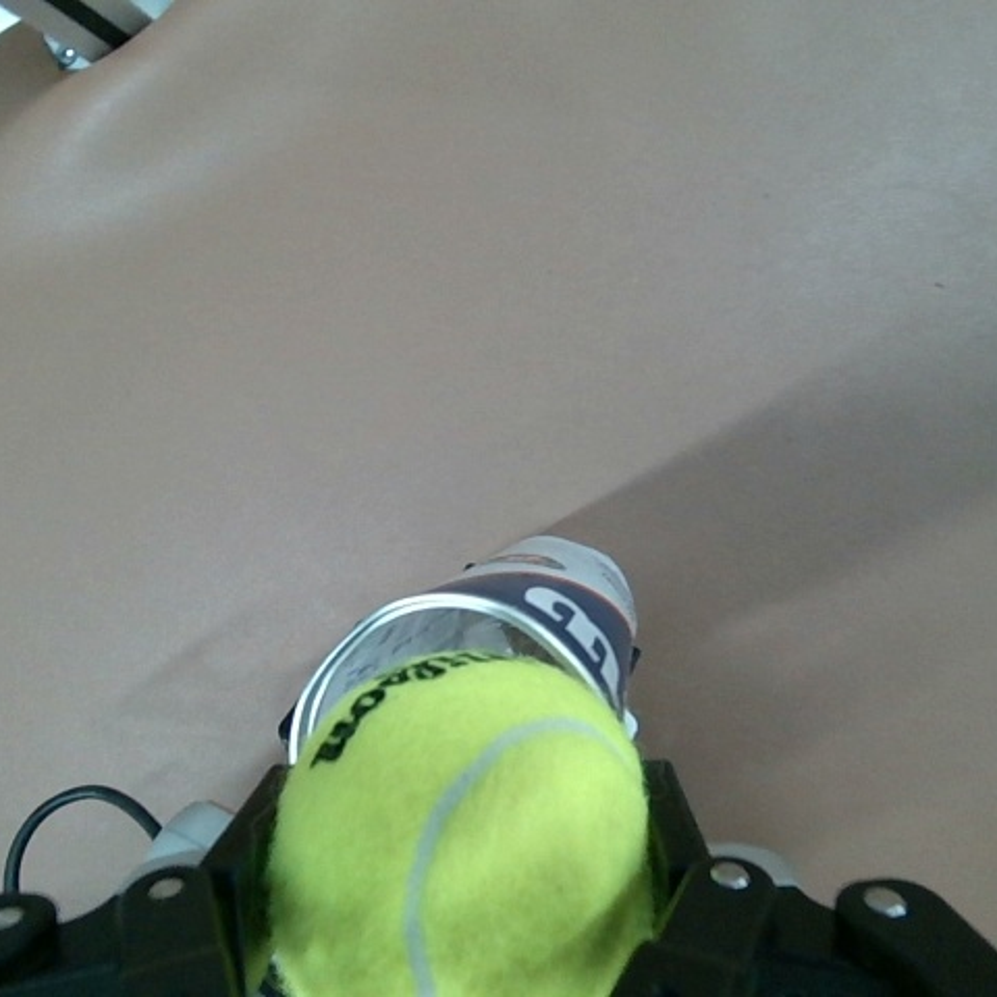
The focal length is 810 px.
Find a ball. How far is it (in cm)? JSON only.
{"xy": [462, 846], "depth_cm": 11.9}
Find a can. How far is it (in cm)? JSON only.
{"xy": [553, 593], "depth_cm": 25.6}
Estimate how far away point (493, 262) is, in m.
0.367
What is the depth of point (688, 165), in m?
0.349
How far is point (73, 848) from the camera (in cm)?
43.4
